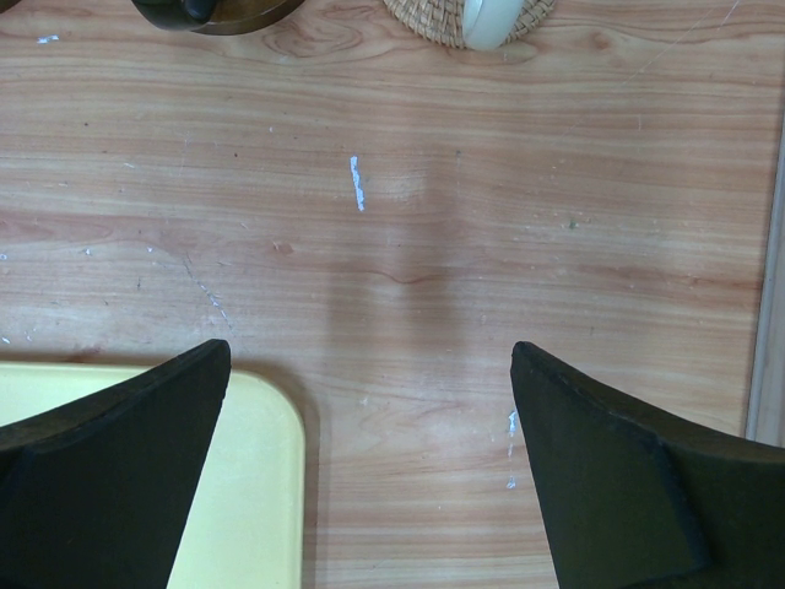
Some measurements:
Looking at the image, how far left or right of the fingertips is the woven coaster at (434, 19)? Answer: Taken left-right from the claw, the woven coaster at (434, 19) is located 2.8 cm right.
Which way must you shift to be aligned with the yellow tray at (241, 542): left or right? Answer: The yellow tray lies to the gripper's left.
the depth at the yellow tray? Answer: The camera is separated from the yellow tray by 23.8 cm.
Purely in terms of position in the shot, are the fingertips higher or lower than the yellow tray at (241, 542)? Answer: In the shot, the fingertips appear higher than the yellow tray at (241, 542).
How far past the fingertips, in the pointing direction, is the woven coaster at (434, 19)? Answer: In the pointing direction, the distance still to close between the jaws and the woven coaster at (434, 19) is 15.6 cm.
